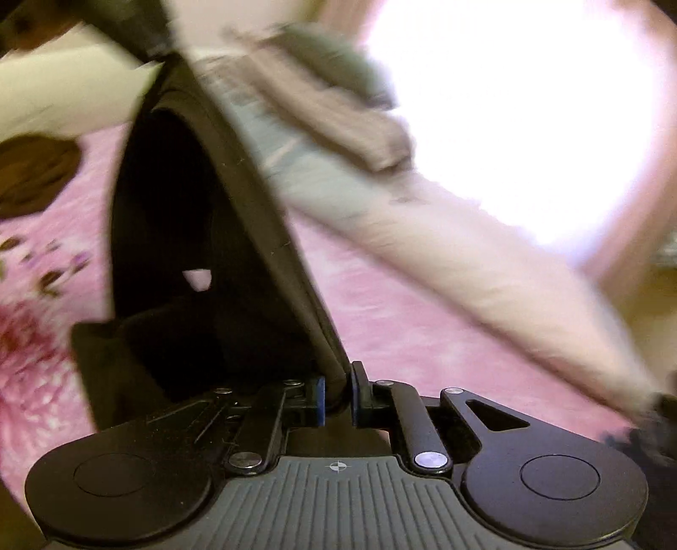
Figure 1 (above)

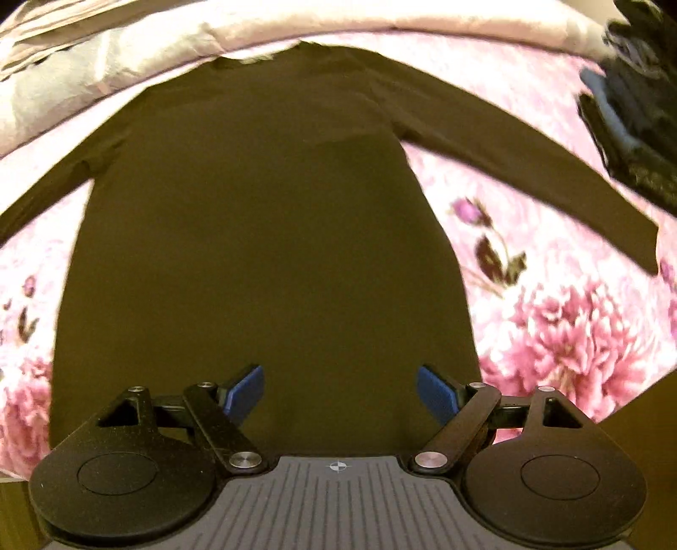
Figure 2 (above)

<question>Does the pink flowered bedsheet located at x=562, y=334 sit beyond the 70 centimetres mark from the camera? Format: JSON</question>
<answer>{"answer": false}</answer>
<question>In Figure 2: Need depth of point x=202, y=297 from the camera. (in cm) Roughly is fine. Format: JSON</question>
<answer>{"answer_cm": 31}</answer>
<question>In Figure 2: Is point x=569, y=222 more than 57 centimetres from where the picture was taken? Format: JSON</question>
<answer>{"answer": false}</answer>
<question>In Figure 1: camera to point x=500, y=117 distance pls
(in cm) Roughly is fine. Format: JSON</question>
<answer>{"answer_cm": 123}</answer>
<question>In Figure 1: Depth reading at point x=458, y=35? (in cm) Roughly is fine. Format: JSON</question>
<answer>{"answer_cm": 103}</answer>
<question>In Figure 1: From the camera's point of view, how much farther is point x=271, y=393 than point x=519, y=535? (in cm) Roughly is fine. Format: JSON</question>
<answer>{"answer_cm": 6}</answer>
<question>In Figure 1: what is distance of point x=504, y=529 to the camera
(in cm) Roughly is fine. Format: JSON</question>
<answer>{"answer_cm": 4}</answer>
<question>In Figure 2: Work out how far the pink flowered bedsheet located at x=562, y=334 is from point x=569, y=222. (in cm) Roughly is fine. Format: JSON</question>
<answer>{"answer_cm": 16}</answer>
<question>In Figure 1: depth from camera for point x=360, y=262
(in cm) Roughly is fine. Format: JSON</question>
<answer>{"answer_cm": 63}</answer>
